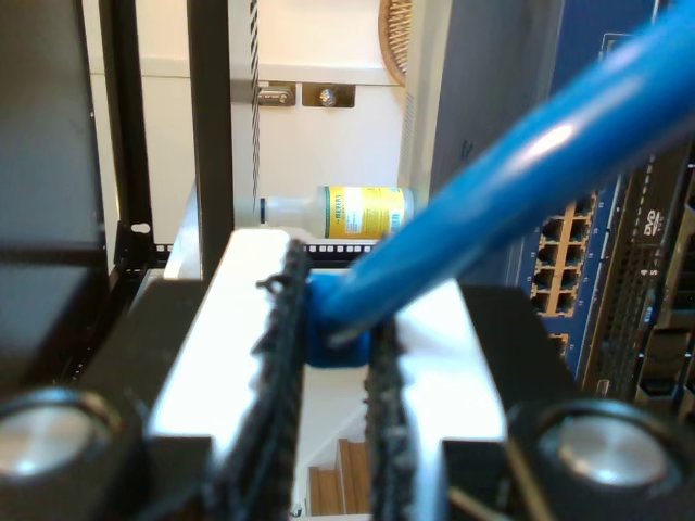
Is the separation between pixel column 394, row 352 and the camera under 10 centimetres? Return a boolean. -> True
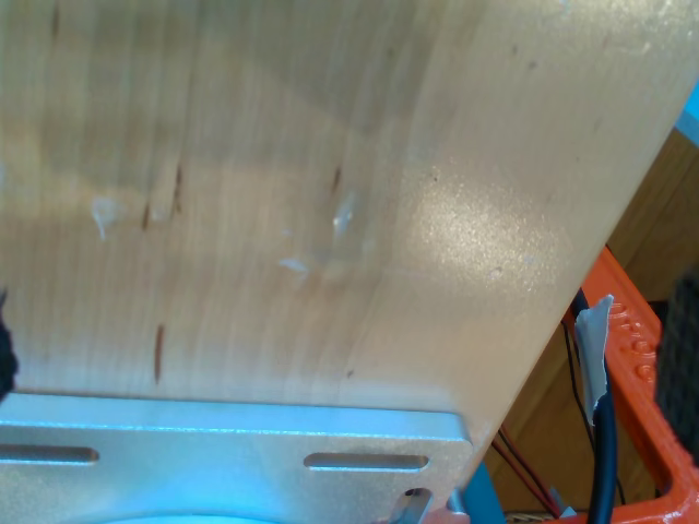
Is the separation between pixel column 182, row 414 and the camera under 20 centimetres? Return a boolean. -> True
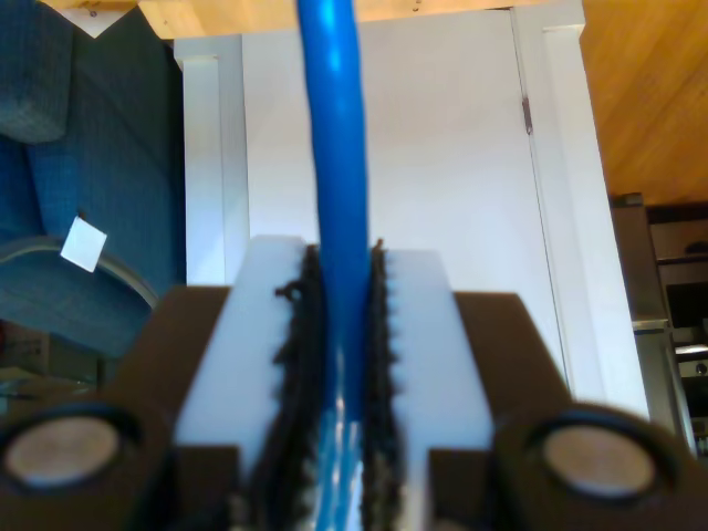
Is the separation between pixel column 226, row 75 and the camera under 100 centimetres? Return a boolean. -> False
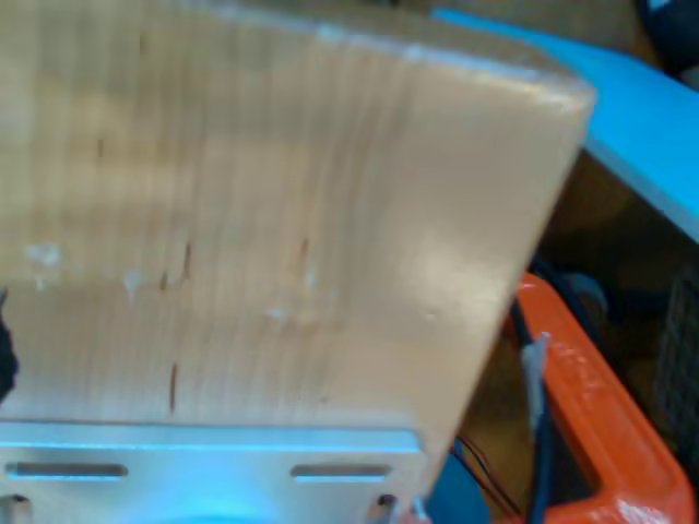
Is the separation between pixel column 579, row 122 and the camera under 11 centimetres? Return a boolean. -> False
